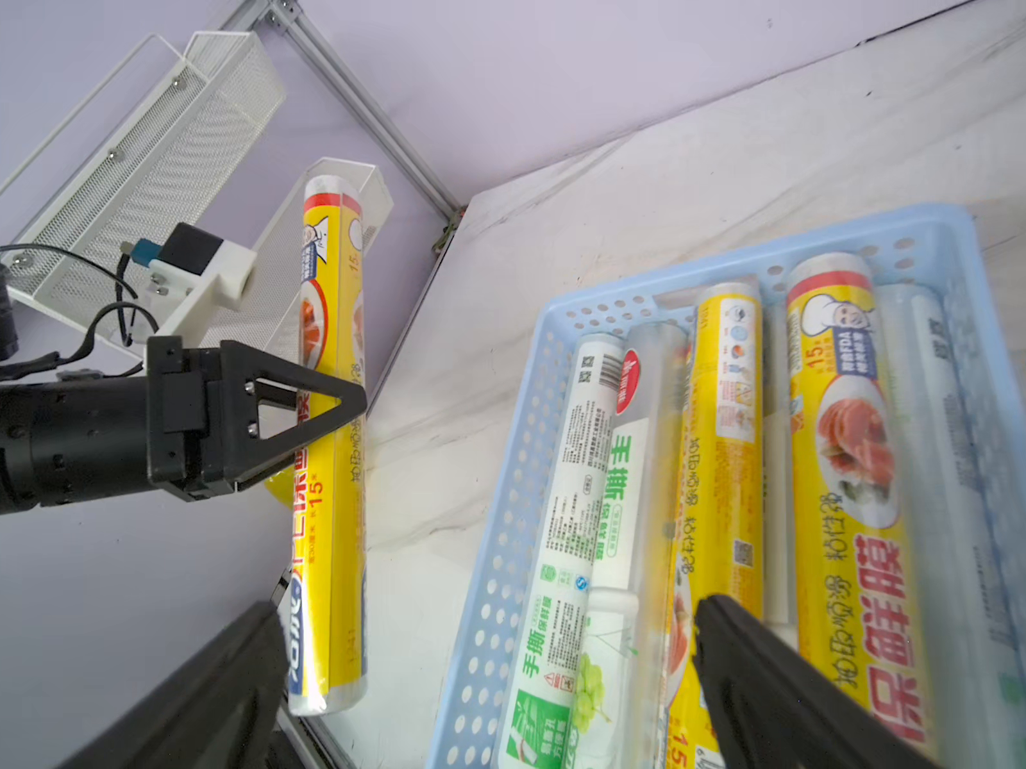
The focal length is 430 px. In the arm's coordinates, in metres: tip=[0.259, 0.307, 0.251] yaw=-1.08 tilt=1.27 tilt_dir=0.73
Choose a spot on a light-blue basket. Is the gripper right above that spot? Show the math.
Light-blue basket: at (919, 244)
Spot straight below the gripper: (753, 721)
Offset right in the image ≈ 0.167 m
Offset up in the image ≈ 0.179 m
Image right, in the arm's axes = (cos(yaw), sin(yaw)) = (cos(-1.08), sin(-1.08)) = (0.471, -0.882)
Image up, in the arm's axes = (-sin(yaw), cos(yaw)) = (0.882, 0.471)
Move = offset right · image right + offset up · image up = 0.167 · (0.471, -0.882) + 0.179 · (0.882, 0.471) = (0.237, -0.063) m
Goal = tip + move = (0.259, 0.307) + (0.237, -0.063) = (0.496, 0.244) m
Length of the move = √(0.237² + (-0.063)²) = 0.245 m
Lined up (within 0.02 m)? 0.245 ≥ 0.02, so no
